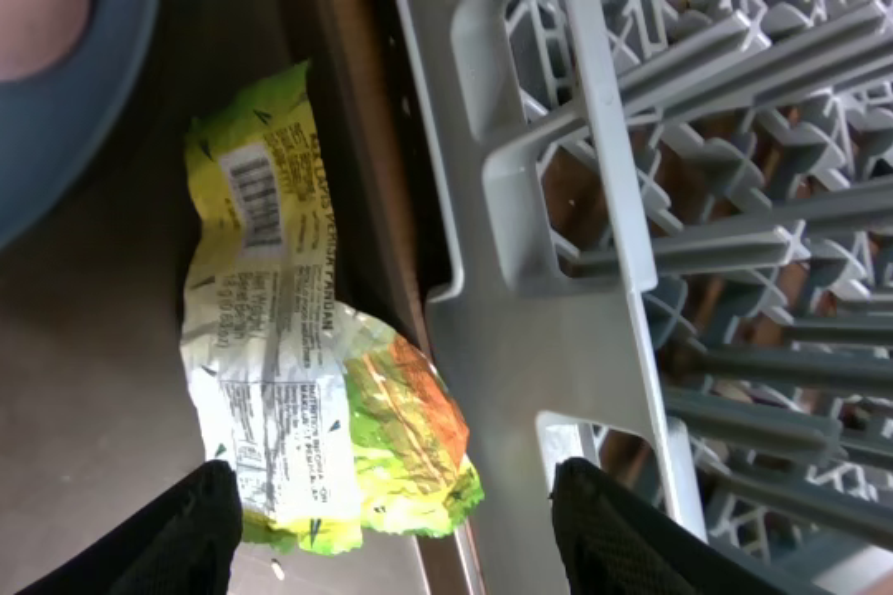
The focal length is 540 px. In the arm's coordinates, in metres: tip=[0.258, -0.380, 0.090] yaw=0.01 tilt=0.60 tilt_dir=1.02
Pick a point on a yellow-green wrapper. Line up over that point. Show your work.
Yellow-green wrapper: pixel (278, 380)
Where the gripper would land: (322, 432)
Error right in the image ≈ -0.011 m
Error up in the image ≈ 0.013 m
Image right, in the arm's axes = (cos(yaw), sin(yaw)) = (cos(0.01), sin(0.01)) = (1.000, 0.010)
Image up, in the arm's axes = (-sin(yaw), cos(yaw)) = (-0.010, 1.000)
Move = error right × image right + error up × image up = -0.011 × (1.000, 0.010) + 0.013 × (-0.010, 1.000) = (-0.011, 0.013) m
New position = tip + move = (0.258, -0.380) + (-0.011, 0.013) = (0.247, -0.367) m
Length of the move = √((-0.011)² + 0.013²) = 0.017 m
Lined up before the move (within 0.02 m)? 0.017 < 0.02, so yes
